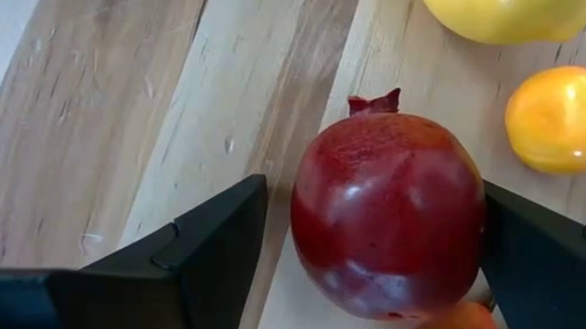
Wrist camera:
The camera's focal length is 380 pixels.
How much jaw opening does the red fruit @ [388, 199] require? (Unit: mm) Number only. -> 47
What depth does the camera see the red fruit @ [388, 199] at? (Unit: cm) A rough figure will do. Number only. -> 7
